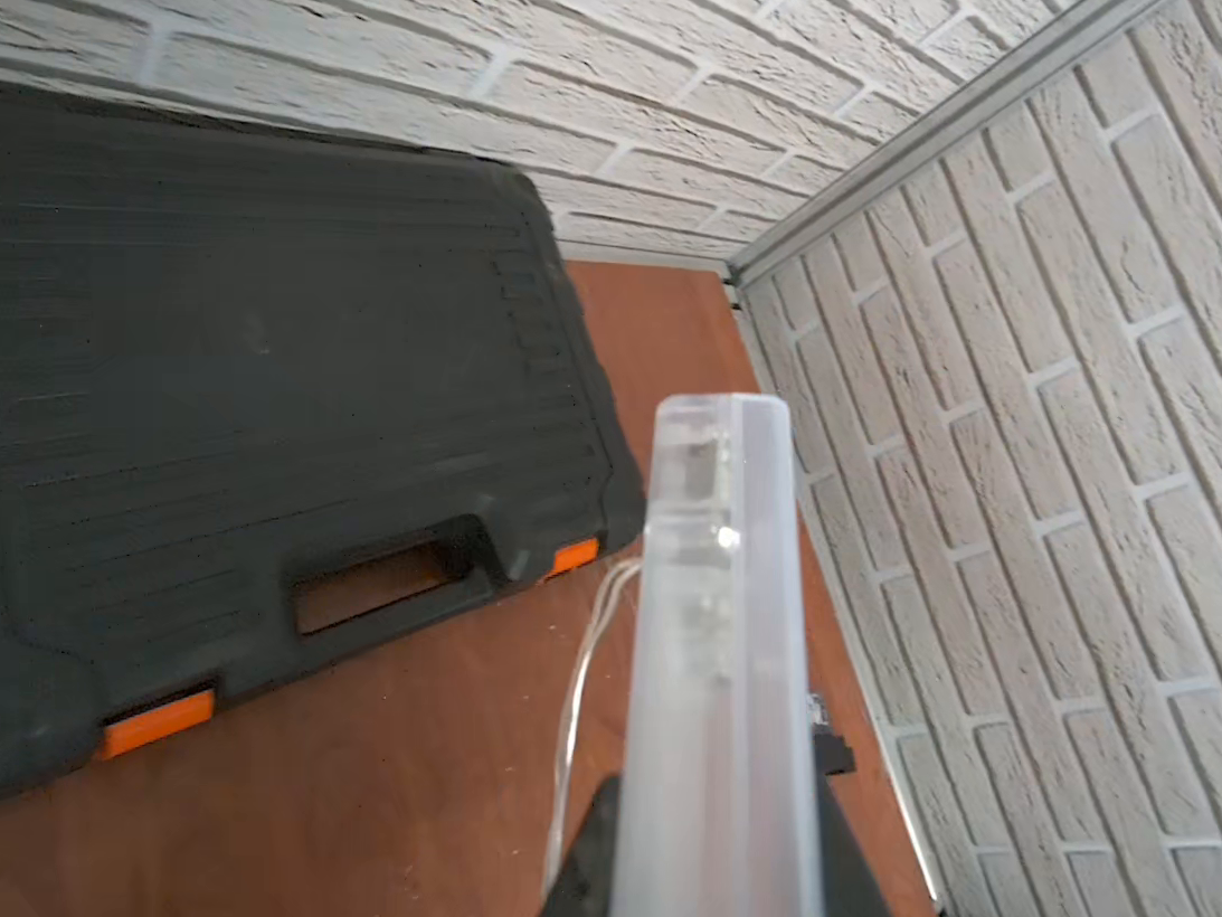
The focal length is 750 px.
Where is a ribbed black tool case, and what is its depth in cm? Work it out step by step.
Pixel: (201, 358)
Endpoints: (91, 102), (283, 680)
Size in pixels = √((283 - 91)² + (680 - 102)²) = 609 px
True size ≈ 27.8 cm
Depth = focal length · true size / size in pixels = 750 · 27.8 / 609 = 34.2 cm
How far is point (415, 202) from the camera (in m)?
0.48
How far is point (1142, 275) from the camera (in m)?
0.62
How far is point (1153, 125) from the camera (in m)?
0.61
